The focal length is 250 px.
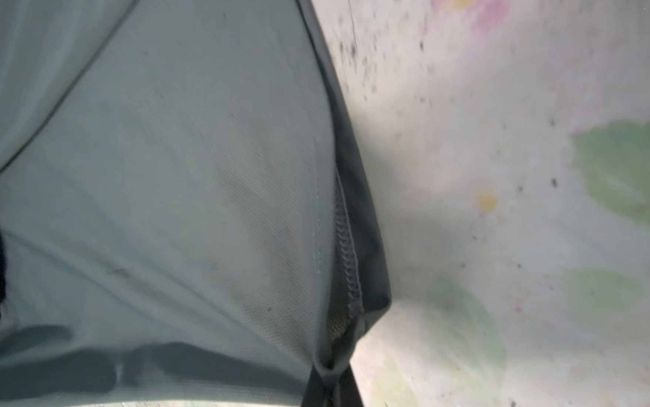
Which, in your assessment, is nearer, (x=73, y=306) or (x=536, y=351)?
(x=536, y=351)

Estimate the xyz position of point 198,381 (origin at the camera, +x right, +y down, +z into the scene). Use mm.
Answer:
(-80, 105, 152)

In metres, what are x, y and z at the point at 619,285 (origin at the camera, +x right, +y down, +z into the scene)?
(0.101, 0.026, 0.083)

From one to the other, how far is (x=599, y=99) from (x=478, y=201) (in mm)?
47

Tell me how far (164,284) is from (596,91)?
22.6 centimetres

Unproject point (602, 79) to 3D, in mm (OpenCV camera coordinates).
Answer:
(92, -39, 84)

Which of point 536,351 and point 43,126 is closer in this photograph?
point 536,351

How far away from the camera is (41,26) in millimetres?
180

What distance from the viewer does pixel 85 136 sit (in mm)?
184

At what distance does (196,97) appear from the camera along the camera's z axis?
0.469 feet

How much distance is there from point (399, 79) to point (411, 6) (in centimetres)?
2.6

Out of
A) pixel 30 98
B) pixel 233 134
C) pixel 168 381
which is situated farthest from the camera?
pixel 30 98

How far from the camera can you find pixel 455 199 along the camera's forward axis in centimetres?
10.2

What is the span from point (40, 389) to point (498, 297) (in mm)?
345

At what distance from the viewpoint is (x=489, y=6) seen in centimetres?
9.6

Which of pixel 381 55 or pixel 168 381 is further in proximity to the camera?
pixel 168 381

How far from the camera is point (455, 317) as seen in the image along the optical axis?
10.4 cm

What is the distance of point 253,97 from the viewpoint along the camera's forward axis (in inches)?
5.14

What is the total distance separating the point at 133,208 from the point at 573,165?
230mm

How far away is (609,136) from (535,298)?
2.27 inches

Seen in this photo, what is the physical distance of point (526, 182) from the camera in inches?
3.66

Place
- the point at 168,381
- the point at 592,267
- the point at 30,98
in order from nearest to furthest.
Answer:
the point at 592,267
the point at 168,381
the point at 30,98

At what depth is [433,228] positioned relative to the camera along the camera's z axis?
10.6 centimetres
